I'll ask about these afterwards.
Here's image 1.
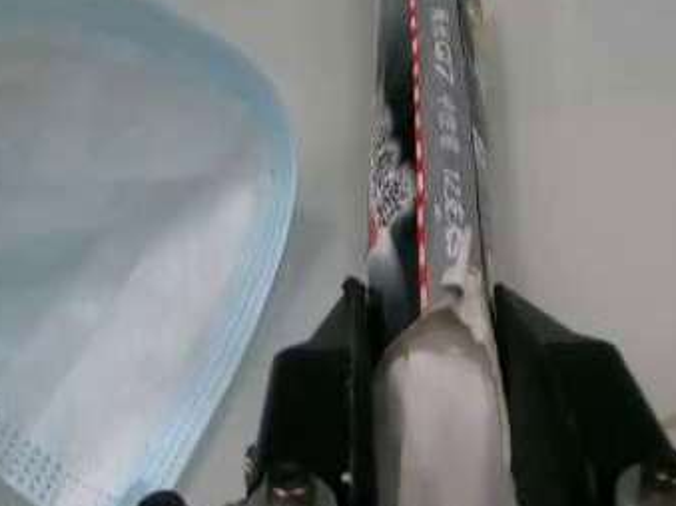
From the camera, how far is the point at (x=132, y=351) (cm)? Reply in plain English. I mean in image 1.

Looking through the camera, the point at (x=132, y=351) is about 16.1 cm away.

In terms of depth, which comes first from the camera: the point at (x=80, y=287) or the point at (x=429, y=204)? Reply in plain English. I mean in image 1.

Depth-wise, of the point at (x=80, y=287) and the point at (x=429, y=204), the nearer is the point at (x=429, y=204).

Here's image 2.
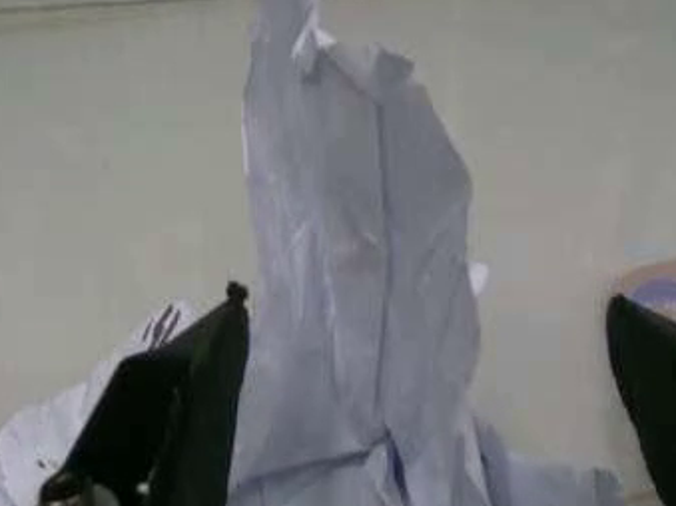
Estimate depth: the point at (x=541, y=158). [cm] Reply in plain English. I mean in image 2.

The camera sees the point at (x=541, y=158) at a depth of 25.0 cm.

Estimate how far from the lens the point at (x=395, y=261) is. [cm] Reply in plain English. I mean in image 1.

In camera coordinates, the point at (x=395, y=261) has a depth of 14.2 cm.

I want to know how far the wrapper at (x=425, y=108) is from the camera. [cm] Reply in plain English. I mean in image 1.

The distance from the camera to the wrapper at (x=425, y=108) is 15.6 cm.

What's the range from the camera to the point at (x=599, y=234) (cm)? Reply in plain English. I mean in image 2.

The point at (x=599, y=234) has a depth from the camera of 21.6 cm.

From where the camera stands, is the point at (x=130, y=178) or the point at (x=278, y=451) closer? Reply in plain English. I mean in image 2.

In the depth comparison of the point at (x=130, y=178) and the point at (x=278, y=451), the closer one is the point at (x=278, y=451).

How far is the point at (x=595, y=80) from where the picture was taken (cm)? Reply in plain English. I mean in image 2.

Judging by eye, the point at (x=595, y=80) is 28.8 cm from the camera.

